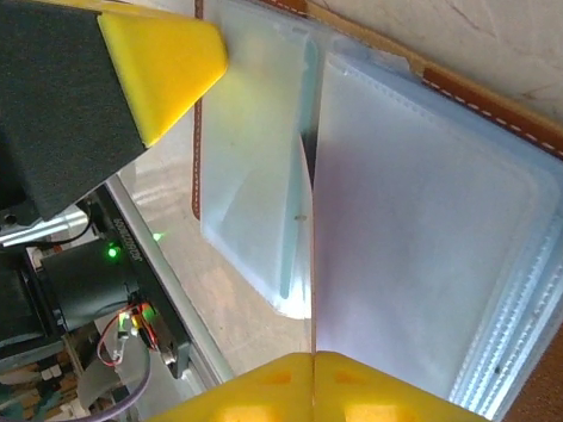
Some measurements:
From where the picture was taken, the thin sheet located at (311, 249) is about 12.7 centimeters away.
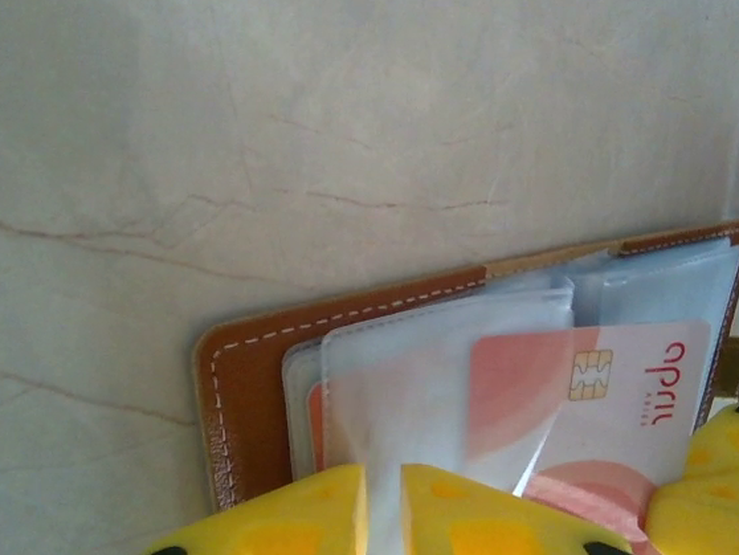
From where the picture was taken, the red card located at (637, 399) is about 11.4 centimeters away.
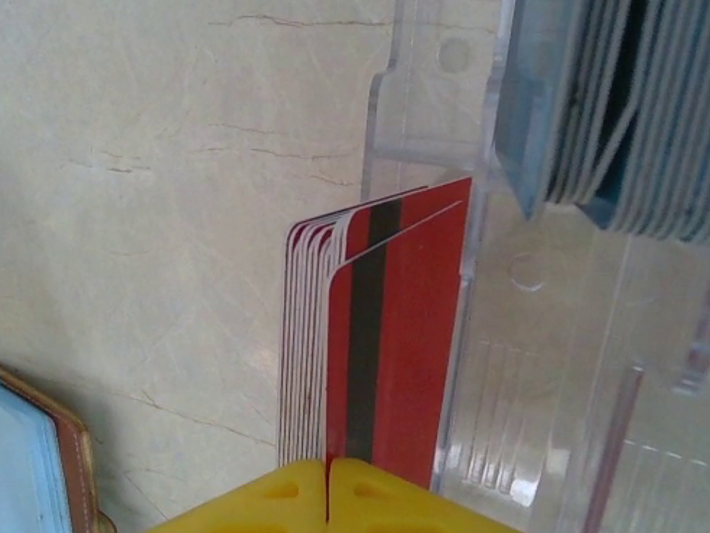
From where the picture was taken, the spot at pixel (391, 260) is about 10.1 centimeters away.
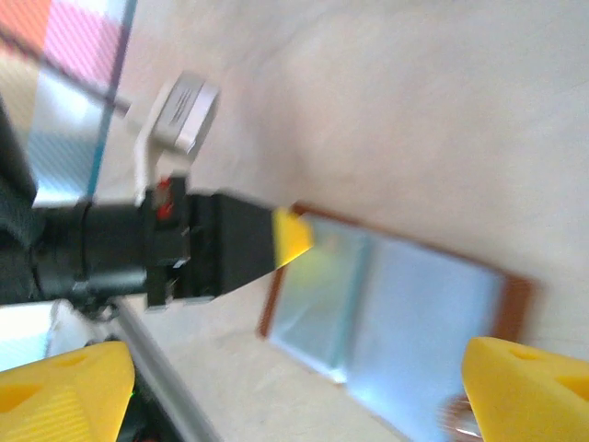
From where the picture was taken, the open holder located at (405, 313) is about 18.9 centimeters away.
